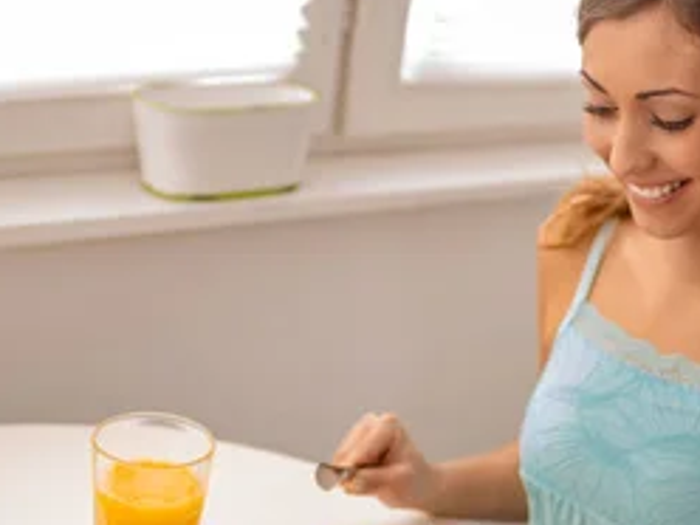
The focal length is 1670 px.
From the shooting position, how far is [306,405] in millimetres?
2051

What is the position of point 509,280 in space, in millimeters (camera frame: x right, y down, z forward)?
(210, 24, 2188)

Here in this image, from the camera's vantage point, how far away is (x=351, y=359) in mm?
2071

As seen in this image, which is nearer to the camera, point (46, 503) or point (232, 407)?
point (46, 503)

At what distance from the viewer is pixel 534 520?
57.9 inches

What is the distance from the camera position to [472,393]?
221 cm

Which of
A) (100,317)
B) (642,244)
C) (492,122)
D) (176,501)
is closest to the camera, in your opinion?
(176,501)

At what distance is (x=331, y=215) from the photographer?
1.97 meters

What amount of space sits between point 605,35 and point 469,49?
32.6 inches

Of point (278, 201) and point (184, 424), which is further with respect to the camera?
point (278, 201)

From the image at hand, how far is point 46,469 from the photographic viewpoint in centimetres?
142

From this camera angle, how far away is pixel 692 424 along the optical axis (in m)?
1.34

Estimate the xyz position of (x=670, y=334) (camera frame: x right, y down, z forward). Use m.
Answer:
(0.27, 0.06, 1.39)

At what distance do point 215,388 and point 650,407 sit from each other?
0.72 m

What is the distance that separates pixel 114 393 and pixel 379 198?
0.38 meters

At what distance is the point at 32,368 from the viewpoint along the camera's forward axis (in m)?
1.80

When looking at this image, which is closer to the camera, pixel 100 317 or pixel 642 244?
pixel 642 244

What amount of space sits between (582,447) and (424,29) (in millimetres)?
785

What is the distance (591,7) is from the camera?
4.27 feet

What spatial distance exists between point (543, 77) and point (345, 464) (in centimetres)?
94

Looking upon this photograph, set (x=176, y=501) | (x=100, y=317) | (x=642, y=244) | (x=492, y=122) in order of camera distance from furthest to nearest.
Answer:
(x=492, y=122) > (x=100, y=317) > (x=642, y=244) > (x=176, y=501)

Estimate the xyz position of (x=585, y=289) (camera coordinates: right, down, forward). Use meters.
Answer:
(0.21, 0.02, 1.48)

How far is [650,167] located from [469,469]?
342mm
